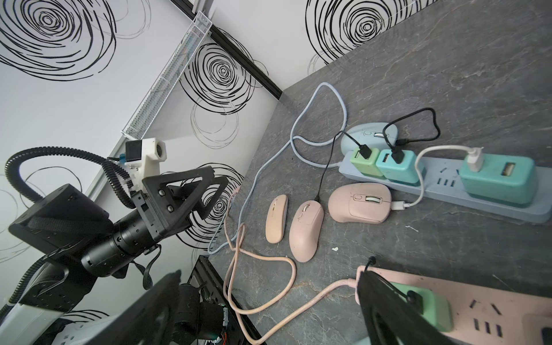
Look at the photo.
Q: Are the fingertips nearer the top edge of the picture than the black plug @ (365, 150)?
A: No.
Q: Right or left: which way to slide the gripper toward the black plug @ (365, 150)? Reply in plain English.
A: The black plug @ (365, 150) is positioned to the gripper's right.
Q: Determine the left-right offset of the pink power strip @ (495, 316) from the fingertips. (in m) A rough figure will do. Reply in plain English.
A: With respect to the gripper tips, the lateral displacement of the pink power strip @ (495, 316) is 0.19 m right.
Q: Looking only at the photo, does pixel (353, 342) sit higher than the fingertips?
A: No.
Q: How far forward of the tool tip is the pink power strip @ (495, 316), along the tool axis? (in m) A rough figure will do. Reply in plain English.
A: The approach-axis offset between the TCP and the pink power strip @ (495, 316) is 0.03 m.
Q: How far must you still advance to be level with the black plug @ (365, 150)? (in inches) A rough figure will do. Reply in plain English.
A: Looking down the gripper's axis, the fingertips are behind the black plug @ (365, 150) by 7 in.
